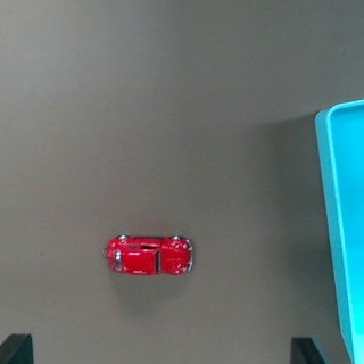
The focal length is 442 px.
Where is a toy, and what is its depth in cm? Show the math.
Pixel: (149, 254)
Edges: (106, 255), (191, 257)
Apparent span = √((191 − 106)² + (257 − 255)²) = 85 px
True span ≈ 10.2 cm
Distance from the camera = focal length × true span / apparent span = 442 × 10.2 / 85 = 53.0 cm
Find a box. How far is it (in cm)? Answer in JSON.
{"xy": [326, 186], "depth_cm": 50.9}
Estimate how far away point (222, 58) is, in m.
0.511
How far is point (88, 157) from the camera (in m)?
0.535
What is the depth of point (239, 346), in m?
0.571
